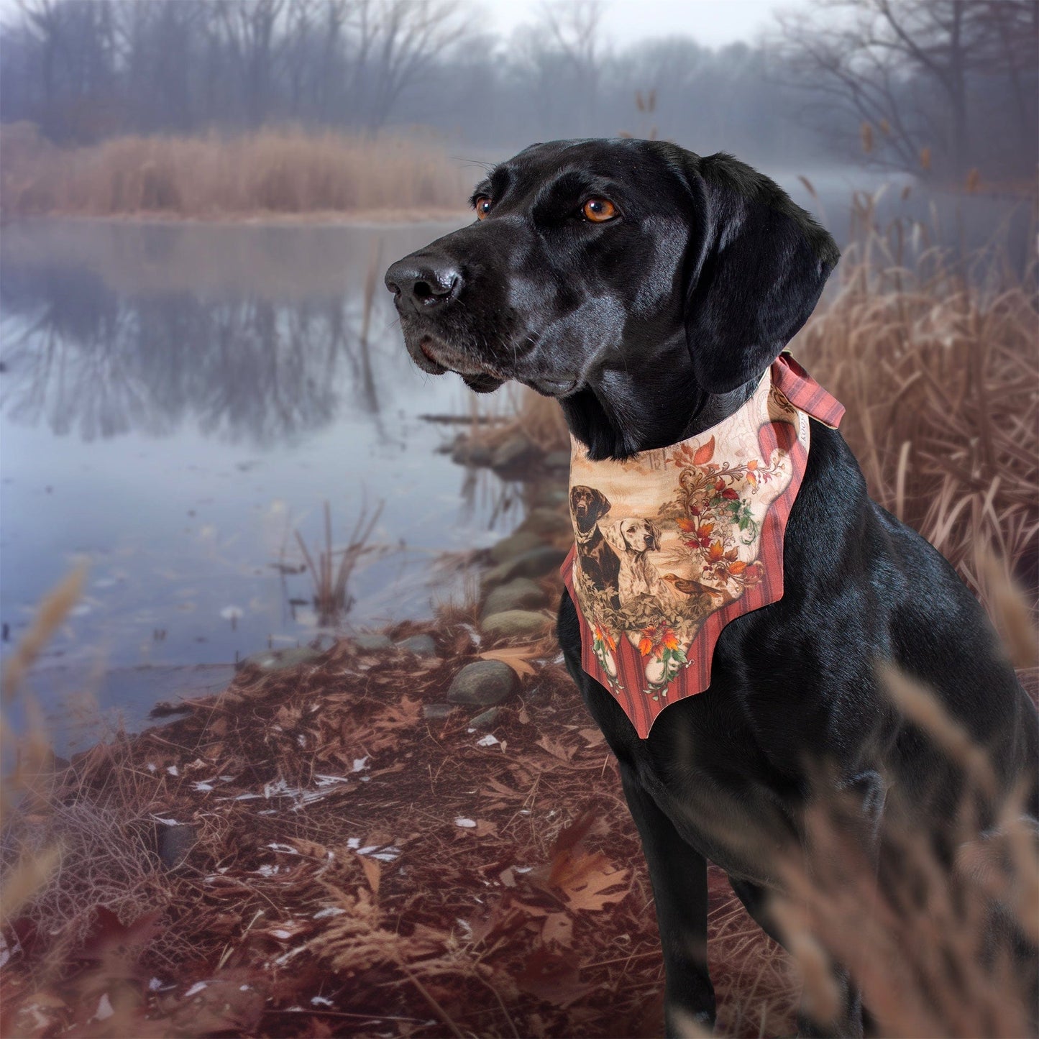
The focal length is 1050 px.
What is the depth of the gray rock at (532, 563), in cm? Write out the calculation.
Endpoints: (509, 568), (568, 554)
Physical size ≈ 18.6 cm
Size in pixels = √((568 − 509)² + (568 − 554)²) = 61 px
Depth = focal length × physical size / size in pixels = 1050 × 18.6 / 61 = 320.2 cm
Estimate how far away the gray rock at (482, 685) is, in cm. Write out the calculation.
Endpoints: (450, 683), (518, 683)
Physical size ≈ 17.3 cm
Size in pixels = 518 − 450 = 68 px
Depth = focal length × physical size / size in pixels = 1050 × 17.3 / 68 = 267.1 cm
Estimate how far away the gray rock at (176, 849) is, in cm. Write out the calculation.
Endpoints: (175, 823), (175, 868)
Physical size ≈ 9.9 cm
Size in pixels = 868 − 823 = 45 px
Depth = focal length × physical size / size in pixels = 1050 × 9.9 / 45 = 231.0 cm
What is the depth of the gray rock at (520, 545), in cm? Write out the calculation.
Endpoints: (490, 559), (541, 537)
Physical size ≈ 17.8 cm
Size in pixels = √((541 − 490)² + (559 − 537)²) = 56 px
Depth = focal length × physical size / size in pixels = 1050 × 17.8 / 56 = 333.8 cm
